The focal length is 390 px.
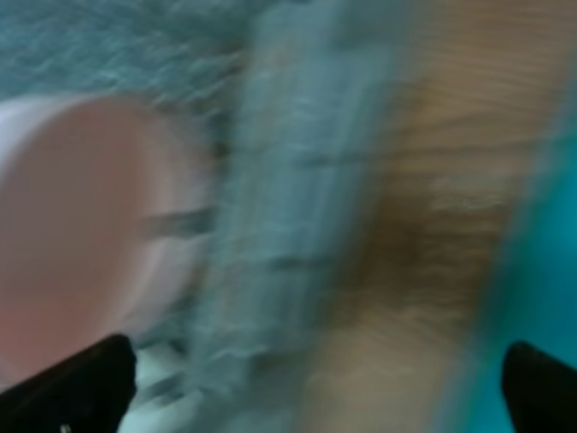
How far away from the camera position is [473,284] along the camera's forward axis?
0.661 feet

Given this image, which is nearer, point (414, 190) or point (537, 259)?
point (537, 259)

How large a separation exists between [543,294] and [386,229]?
0.09 meters

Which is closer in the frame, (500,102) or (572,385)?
(572,385)

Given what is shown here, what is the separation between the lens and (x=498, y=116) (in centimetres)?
19.0

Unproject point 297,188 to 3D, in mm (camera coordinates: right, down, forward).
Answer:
(6, -18, 251)

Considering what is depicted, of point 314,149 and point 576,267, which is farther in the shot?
point 314,149

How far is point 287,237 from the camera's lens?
0.26 meters

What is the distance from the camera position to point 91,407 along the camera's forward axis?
8.5 cm

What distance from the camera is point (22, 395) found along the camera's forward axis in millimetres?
71

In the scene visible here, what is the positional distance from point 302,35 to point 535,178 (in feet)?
0.51

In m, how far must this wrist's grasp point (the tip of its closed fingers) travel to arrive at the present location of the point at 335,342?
0.17

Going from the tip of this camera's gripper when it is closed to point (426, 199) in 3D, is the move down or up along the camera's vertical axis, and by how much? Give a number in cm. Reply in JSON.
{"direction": "up", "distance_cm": 4.4}

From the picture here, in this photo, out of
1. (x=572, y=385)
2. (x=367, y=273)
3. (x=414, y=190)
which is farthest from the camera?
(x=367, y=273)

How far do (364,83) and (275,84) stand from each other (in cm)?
6.0

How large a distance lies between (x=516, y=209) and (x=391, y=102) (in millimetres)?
90

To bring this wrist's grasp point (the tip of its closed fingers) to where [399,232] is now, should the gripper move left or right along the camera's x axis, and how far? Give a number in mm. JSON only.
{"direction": "right", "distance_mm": 58}

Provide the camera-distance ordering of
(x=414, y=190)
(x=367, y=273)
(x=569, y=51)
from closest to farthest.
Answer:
(x=569, y=51)
(x=414, y=190)
(x=367, y=273)

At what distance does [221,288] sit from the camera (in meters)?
0.29

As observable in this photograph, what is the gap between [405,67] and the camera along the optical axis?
215mm

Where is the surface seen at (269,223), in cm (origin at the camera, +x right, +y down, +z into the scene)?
(-1.2, 0.4, 26.4)

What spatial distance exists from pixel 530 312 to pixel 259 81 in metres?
0.21

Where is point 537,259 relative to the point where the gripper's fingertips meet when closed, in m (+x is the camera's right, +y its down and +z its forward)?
(0.113, -0.013, 0.083)

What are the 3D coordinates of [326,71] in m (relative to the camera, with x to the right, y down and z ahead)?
(0.023, -0.086, 0.231)

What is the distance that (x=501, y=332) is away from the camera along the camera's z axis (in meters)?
0.19

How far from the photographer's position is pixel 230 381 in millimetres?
299

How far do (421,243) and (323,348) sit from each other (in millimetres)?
98
